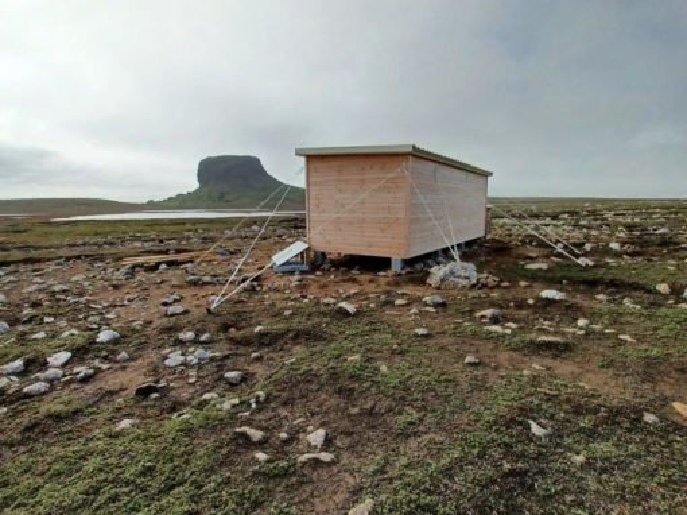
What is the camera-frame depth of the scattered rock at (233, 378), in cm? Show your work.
Opposite edges: (222, 376), (244, 376)
Physical size parallel to the image plane: about 23.8 cm
Size in the image = 244 - 222 = 22 px
Focal length: about 400 px
Depth = focal length * physical size / size in the image = 400 * 23.8 / 22 = 432.7 cm
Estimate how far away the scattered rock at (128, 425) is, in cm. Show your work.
Opposite edges: (115, 425), (139, 421)
Physical size parallel to the image plane: about 21.5 cm
Size in the image = sqrt((139 - 115)^2 + (425 - 421)^2) = 24 px
Depth = focal length * physical size / size in the image = 400 * 21.5 / 24 = 358.3 cm
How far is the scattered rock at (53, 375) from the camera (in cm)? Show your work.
Opposite edges: (40, 375), (63, 375)
Physical size parallel to the image plane: about 26.5 cm
Size in the image = 63 - 40 = 23 px
Depth = focal length * physical size / size in the image = 400 * 26.5 / 23 = 460.9 cm
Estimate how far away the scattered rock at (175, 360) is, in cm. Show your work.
Opposite edges: (164, 360), (185, 360)
Physical size parallel to the image plane: about 25.6 cm
Size in the image = 185 - 164 = 21 px
Depth = focal length * physical size / size in the image = 400 * 25.6 / 21 = 487.6 cm
